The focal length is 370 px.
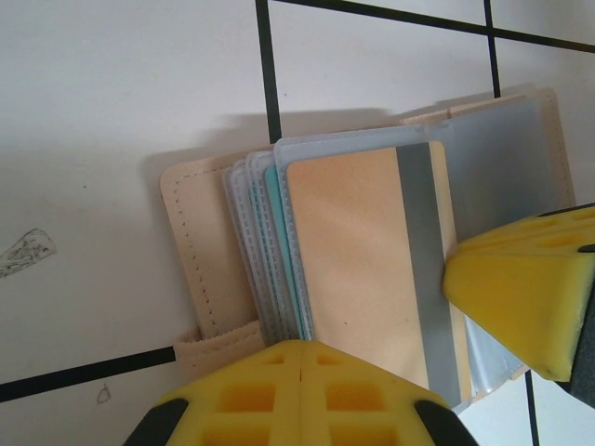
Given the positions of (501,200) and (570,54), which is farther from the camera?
(570,54)

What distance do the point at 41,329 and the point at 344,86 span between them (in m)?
0.107

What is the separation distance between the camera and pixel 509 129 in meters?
0.140

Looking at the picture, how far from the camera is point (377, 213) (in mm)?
103

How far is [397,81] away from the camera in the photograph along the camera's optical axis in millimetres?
128

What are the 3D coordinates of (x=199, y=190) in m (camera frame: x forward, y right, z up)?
(0.098, -0.026, 0.009)

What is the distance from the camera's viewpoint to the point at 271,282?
9.4 centimetres

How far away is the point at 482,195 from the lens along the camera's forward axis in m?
0.132

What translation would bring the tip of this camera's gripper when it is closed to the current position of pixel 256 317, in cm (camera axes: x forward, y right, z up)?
(0.7, -1.2, 0.9)

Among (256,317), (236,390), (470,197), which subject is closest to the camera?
(236,390)

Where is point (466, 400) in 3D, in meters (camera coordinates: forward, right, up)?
(0.119, 0.056, -0.057)

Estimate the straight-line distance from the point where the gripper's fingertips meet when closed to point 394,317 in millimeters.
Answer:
30

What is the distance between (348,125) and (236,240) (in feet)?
0.173

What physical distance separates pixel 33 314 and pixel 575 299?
0.406 ft

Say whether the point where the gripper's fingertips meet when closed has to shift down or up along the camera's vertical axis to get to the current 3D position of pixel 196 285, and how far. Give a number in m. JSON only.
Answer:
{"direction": "up", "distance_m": 0.018}

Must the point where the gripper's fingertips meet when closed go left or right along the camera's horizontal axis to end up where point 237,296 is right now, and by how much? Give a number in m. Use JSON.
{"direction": "left", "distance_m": 0.017}

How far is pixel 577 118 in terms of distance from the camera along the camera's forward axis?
171 mm

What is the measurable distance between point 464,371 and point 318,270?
65mm

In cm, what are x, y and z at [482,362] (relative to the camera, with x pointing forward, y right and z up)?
(12.5, 6.4, -4.7)

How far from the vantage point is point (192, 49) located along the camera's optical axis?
0.100 m

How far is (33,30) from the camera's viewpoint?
8.5cm

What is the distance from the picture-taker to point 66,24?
3.45 inches

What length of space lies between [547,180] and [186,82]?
0.144m

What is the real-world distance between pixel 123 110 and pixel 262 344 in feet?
0.227

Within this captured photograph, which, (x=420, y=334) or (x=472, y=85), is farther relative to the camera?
(x=472, y=85)

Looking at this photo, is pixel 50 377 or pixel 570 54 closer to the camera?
pixel 50 377

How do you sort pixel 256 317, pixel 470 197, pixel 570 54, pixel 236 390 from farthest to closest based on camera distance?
pixel 570 54, pixel 470 197, pixel 256 317, pixel 236 390
